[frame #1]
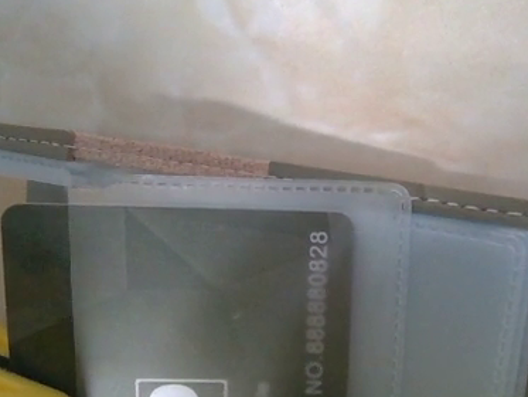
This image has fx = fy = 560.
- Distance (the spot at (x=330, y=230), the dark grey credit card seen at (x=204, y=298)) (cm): 2.3
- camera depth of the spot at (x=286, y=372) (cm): 8.8
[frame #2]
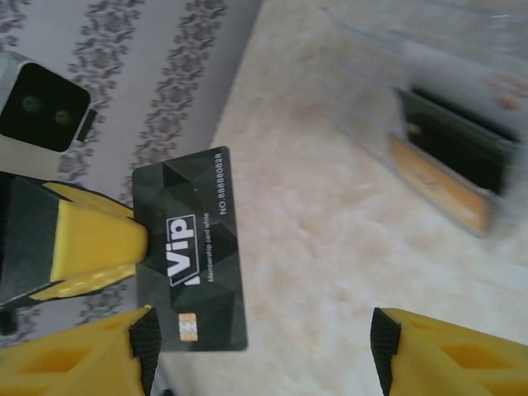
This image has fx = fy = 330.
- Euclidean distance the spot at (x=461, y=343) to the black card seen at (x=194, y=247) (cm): 10.3
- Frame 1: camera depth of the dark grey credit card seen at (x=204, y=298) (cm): 9.1
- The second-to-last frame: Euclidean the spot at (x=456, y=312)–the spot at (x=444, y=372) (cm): 1.0
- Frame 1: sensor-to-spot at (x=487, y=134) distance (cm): 8.2
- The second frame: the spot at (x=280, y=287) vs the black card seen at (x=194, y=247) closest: black card seen at (x=194, y=247)
